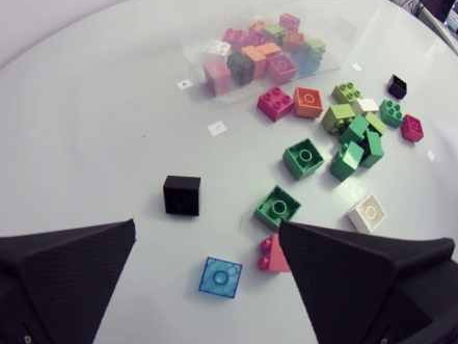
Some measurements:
**Question:** dist the magenta brick at x=274, y=101 to the orange brick at x=306, y=96? Use a full sentence.
**Answer:** The Euclidean distance from the magenta brick at x=274, y=101 to the orange brick at x=306, y=96 measures 47 mm.

**Question:** Tell me the width of the magenta brick at x=274, y=101 in the real world. Use a full sentence.
**Answer:** The estimated width of the magenta brick at x=274, y=101 is 34 mm.

